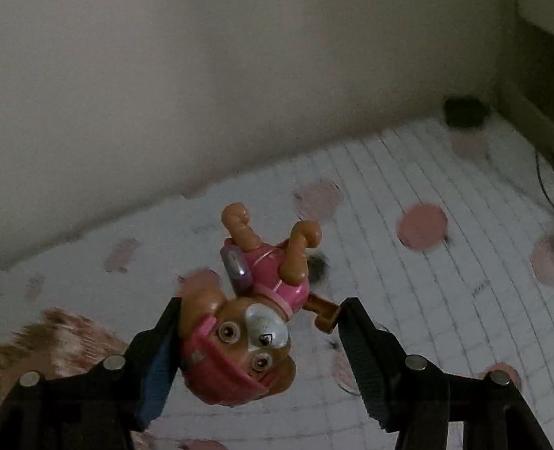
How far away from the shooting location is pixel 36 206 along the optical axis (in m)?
0.49

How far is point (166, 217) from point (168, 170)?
9.5 centimetres

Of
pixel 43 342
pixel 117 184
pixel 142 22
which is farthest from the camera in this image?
pixel 117 184

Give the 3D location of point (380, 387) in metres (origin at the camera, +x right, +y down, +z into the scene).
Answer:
(0.029, 0.044, 0.071)

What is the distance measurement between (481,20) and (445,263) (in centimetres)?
45.9

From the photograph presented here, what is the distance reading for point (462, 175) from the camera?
0.36m

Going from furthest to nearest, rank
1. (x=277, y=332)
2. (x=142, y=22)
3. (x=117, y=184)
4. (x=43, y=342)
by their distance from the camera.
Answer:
(x=117, y=184) > (x=142, y=22) > (x=43, y=342) > (x=277, y=332)

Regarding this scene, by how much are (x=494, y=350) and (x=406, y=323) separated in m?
0.10

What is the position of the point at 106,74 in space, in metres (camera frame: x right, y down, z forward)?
(-0.251, -0.224, 0.359)

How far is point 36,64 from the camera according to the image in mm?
306

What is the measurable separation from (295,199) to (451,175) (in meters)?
0.22

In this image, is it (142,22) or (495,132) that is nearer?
(142,22)

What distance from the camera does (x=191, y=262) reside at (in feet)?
1.30

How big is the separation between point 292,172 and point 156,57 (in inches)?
10.51

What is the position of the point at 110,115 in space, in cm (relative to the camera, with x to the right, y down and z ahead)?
(-26.5, -17.4, 40.8)

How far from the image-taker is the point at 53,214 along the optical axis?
515 millimetres

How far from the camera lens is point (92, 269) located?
441mm

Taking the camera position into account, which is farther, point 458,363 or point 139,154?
point 139,154

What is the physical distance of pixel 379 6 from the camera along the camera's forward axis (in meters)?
0.35

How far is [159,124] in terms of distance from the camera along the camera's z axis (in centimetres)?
44.2

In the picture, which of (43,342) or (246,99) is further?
(246,99)

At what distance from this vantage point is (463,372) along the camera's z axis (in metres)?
0.22

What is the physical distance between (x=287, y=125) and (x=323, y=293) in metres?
0.29
